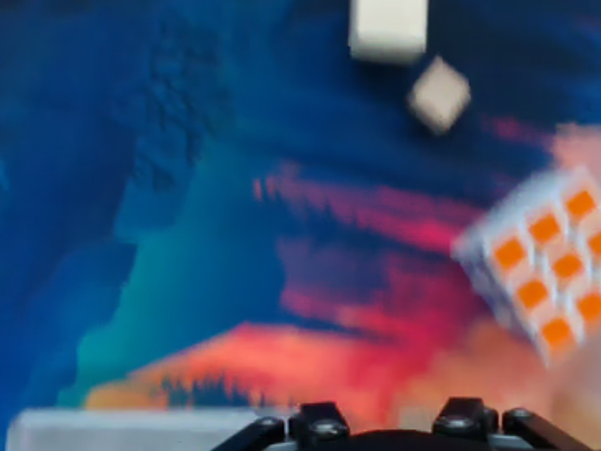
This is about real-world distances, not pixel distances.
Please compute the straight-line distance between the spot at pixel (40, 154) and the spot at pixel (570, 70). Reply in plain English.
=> The spot at pixel (570, 70) lies at a distance from the spot at pixel (40, 154) of about 9.9 inches.
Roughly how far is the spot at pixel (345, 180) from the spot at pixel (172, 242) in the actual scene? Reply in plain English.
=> As the crow flies, the spot at pixel (345, 180) to the spot at pixel (172, 242) is 3.3 inches.
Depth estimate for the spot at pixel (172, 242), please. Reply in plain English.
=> The photo places the spot at pixel (172, 242) at a depth of 13.7 inches.
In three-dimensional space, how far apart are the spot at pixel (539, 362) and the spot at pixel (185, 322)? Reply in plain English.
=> The vector from the spot at pixel (539, 362) to the spot at pixel (185, 322) has a length of 6.7 inches.
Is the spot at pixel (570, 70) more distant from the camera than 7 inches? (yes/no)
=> Yes
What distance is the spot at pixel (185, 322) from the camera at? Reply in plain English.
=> The distance between the lens and the spot at pixel (185, 322) is 13.7 inches.
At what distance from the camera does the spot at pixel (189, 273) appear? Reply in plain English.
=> In this image, the depth of the spot at pixel (189, 273) is roughly 13.7 inches.
